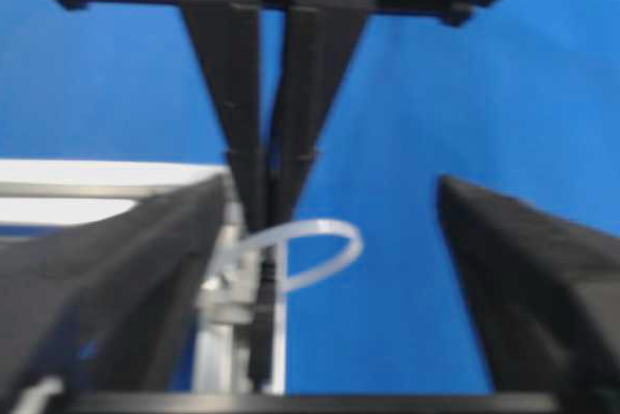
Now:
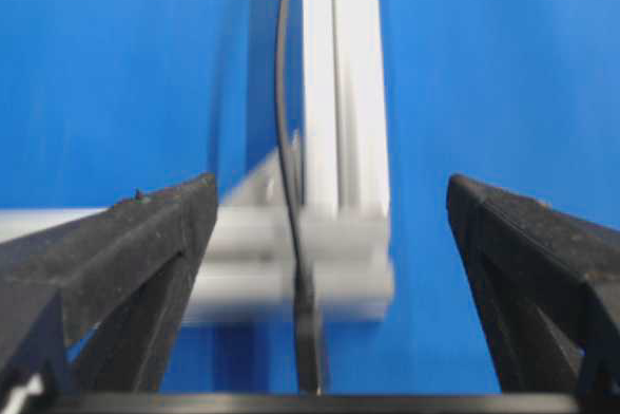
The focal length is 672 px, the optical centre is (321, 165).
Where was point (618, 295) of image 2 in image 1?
on the gripper
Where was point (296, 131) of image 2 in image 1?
out of view
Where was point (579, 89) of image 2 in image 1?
out of view
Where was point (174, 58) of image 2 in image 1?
out of view
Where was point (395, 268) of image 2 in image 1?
out of view
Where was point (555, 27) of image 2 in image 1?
out of view
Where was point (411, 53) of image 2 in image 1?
out of view
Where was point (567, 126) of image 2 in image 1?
out of view
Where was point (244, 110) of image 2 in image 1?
out of view
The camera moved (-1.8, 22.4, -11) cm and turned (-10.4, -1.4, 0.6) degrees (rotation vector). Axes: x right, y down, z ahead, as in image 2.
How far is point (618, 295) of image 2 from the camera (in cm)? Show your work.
In image 1: it moves with the camera, so can't triangulate
Depth by eye ≈ 8.1 cm
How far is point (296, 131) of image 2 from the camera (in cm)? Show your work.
In image 1: out of view, so can't triangulate
Depth by eye ≈ 26.2 cm
